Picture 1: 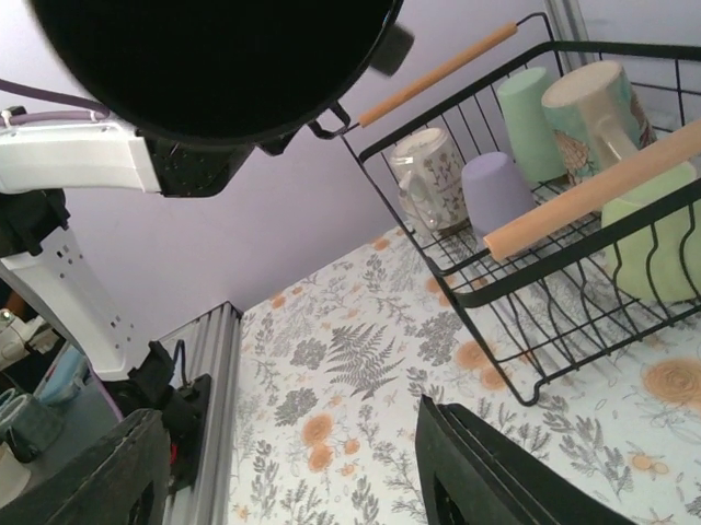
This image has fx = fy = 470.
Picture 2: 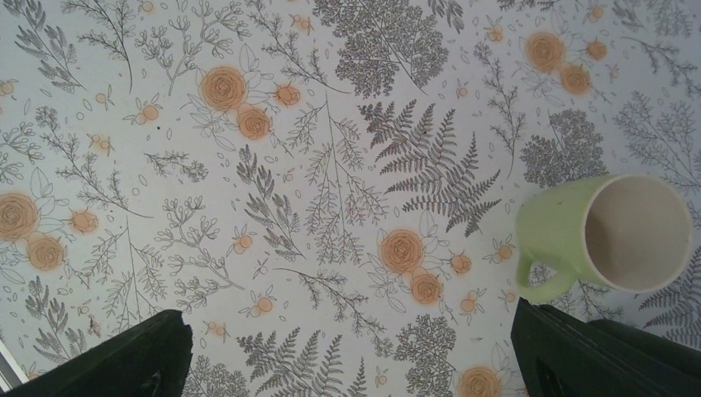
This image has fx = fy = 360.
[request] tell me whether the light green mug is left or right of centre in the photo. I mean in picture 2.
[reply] right
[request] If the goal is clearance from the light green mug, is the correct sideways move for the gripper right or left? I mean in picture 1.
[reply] left
